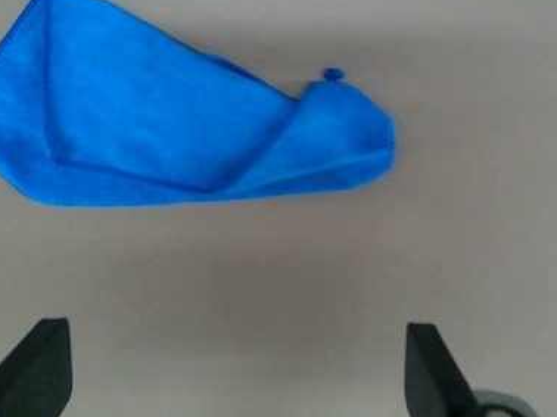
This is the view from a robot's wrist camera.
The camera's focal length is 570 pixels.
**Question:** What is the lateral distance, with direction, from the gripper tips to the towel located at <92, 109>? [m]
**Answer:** Centering the tool tip on the towel located at <92, 109> calls for a sideways translation of 0.128 m left.

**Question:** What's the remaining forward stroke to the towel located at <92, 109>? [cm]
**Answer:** The gripper's remaining advance to be level with the towel located at <92, 109> is 27.2 cm.

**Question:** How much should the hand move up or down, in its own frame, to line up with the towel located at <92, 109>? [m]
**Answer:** The gripper's vertical error to the towel located at <92, 109>, expressed in its own frame, is 0.042 m up.

